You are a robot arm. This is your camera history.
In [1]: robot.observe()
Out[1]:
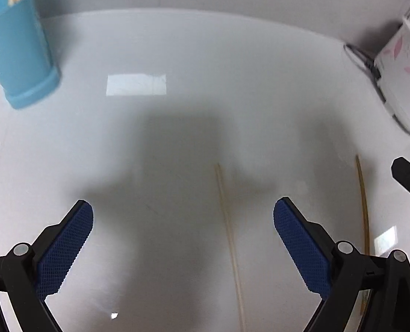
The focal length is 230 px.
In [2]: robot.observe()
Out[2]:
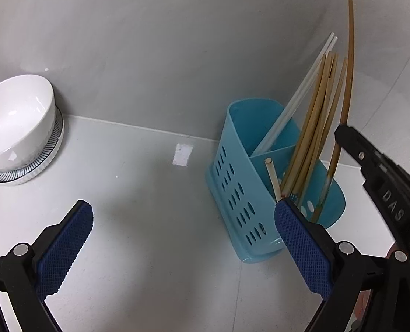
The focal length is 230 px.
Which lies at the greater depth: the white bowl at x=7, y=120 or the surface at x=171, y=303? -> the white bowl at x=7, y=120
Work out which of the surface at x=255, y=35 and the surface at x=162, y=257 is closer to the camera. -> the surface at x=255, y=35
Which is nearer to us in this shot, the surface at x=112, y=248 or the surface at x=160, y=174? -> the surface at x=112, y=248
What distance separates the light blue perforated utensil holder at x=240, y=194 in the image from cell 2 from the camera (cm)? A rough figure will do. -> roughly 24 cm
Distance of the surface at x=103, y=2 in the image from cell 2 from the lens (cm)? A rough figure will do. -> roughly 18 cm
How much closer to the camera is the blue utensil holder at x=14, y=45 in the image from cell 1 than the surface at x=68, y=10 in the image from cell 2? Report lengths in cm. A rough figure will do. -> 7 cm
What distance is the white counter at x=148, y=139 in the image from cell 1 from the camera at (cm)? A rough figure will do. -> roughly 23 cm
